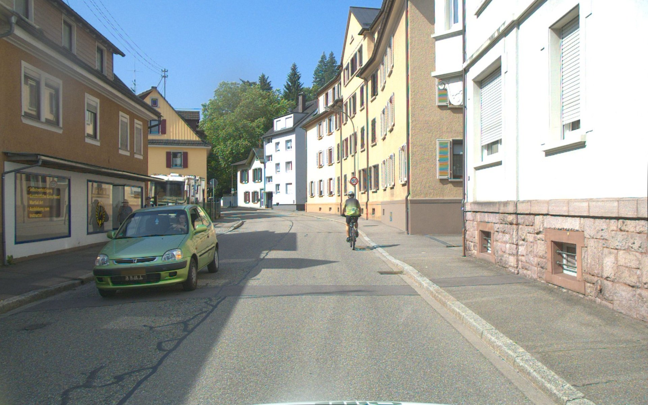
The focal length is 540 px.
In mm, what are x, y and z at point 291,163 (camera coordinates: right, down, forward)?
(-5041, -4629, 73200)

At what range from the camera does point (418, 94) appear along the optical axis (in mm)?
22193

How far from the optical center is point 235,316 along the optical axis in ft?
23.7

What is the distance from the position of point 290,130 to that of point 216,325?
66.6m

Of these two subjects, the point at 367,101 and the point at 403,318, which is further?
the point at 367,101

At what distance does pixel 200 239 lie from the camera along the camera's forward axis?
10.4m

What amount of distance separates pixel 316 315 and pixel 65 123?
12228 millimetres

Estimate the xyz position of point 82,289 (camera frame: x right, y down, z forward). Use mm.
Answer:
(-4834, 1692, 10688)

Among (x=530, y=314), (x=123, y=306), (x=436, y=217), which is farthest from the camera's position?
(x=436, y=217)

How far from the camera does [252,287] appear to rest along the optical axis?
375 inches

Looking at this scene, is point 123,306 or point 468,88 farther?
point 468,88

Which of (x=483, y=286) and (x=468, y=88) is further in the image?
(x=468, y=88)

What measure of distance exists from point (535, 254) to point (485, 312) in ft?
8.55

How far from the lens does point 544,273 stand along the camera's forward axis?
8733 mm

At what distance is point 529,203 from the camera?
9319mm

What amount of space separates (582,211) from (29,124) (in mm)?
13079

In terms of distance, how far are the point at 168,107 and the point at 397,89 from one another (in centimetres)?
2659

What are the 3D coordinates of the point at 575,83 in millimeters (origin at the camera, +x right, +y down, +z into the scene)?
(3662, -1642, 8093)

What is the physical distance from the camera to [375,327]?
662 cm

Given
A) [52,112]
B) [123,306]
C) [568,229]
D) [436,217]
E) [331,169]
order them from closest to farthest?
[568,229]
[123,306]
[52,112]
[436,217]
[331,169]

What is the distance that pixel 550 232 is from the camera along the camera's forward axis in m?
8.52

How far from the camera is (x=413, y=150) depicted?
22.2 metres

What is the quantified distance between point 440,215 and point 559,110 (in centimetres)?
1379
